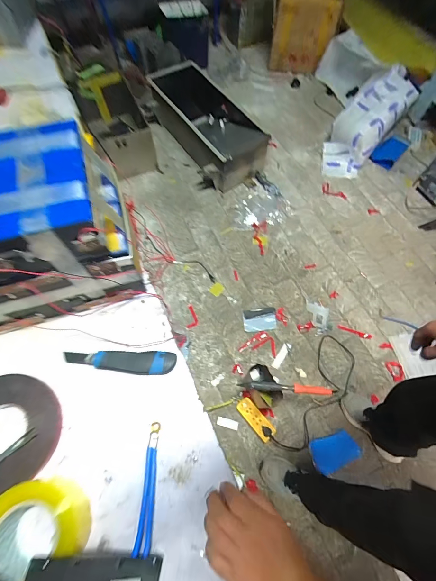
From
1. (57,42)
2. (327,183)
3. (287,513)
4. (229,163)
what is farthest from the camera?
(327,183)

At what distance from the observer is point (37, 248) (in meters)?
0.367

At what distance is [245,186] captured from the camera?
160.3 cm

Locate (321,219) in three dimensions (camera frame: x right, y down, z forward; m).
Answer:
(0.555, -0.382, 1.536)

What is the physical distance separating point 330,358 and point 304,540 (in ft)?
2.105

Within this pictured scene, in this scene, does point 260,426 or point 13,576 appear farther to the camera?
point 260,426

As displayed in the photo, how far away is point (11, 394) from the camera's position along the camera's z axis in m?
0.467

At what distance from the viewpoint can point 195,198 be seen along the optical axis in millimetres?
1644

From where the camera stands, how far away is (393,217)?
155.4 centimetres

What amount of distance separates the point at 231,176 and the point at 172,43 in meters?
1.538

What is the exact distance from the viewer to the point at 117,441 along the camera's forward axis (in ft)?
1.496

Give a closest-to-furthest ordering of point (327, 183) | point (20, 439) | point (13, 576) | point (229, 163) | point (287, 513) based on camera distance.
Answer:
point (13, 576)
point (20, 439)
point (287, 513)
point (229, 163)
point (327, 183)

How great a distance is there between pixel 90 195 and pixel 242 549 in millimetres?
501

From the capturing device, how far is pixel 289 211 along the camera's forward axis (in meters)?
1.547

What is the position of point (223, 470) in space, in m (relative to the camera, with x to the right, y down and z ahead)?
(0.009, 0.282, 0.447)

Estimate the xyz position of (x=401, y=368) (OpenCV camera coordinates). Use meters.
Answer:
(0.777, 0.333, 1.209)

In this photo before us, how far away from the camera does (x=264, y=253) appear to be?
1471mm

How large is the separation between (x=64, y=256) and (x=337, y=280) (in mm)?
1269

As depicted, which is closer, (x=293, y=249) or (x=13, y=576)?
(x=13, y=576)

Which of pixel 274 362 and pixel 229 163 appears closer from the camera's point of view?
pixel 274 362

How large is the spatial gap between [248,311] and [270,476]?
64.7 centimetres

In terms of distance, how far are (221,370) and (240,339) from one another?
0.528ft

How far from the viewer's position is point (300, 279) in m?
1.404
